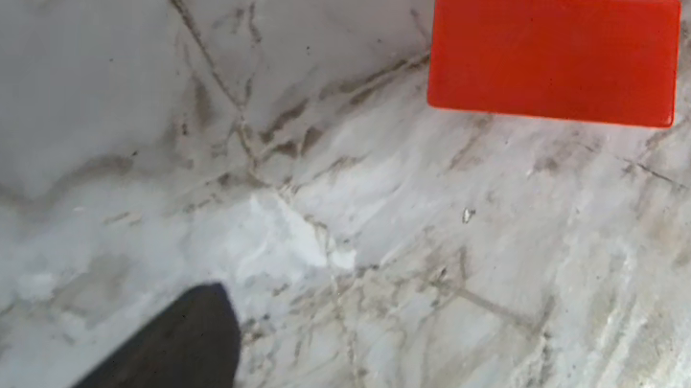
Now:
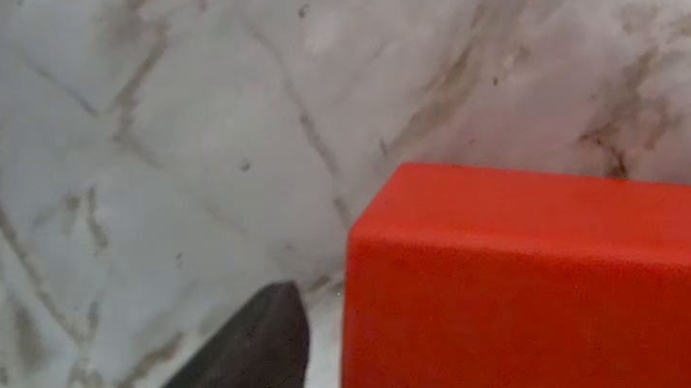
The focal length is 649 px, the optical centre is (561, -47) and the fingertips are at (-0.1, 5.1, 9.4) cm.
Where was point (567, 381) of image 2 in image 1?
[561, 68]
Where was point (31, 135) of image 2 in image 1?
out of view
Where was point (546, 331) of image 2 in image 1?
[550, 41]
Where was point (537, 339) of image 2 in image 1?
[544, 45]
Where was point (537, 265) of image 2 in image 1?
[544, 6]
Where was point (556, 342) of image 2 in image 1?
[555, 47]
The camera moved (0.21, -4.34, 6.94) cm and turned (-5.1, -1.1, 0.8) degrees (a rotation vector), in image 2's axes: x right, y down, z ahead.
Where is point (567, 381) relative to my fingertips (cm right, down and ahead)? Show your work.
Match in image 1: (561, 68)
Lens distortion: small
With the camera's turn undone = (561, 68) rotated by (5.1, 1.1, -0.8) degrees = (575, 9)
Parallax in y = 9 - 381 = -372 px
Pixels from centre = 9 - (-47) = 56 px
Depth = (focal length × move down - pixels from centre × move ahead) / parallax = (649 × (-4.34) - 56 × 6.94) / (-372) = (-2816.66 - 388.64) / (-372) = -3205.3 / (-372) = 8.6 cm
Right of the camera ≈ 0.1 cm
Down from the camera ≈ 5.3 cm
From the fingertips = (right, down, depth) - fingertips = (0.1, 5.3, 8.6) - (-0.1, 5.1, 9.4) = (0.2, 0.2, -0.8) cm
Is that point where the fingertips would close? yes
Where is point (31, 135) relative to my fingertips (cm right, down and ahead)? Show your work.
Match in image 1: out of view, so can't triangulate
Depth ≈ 12.3 cm
Right of the camera ≈ -10.1 cm
Down from the camera ≈ 3.2 cm
From the fingertips = (right, down, depth) - fingertips = (-10.1, 3.2, 12.3) - (-0.1, 5.1, 9.4) = (-10.0, -1.9, 2.9) cm
Is that point where the fingertips would close? no
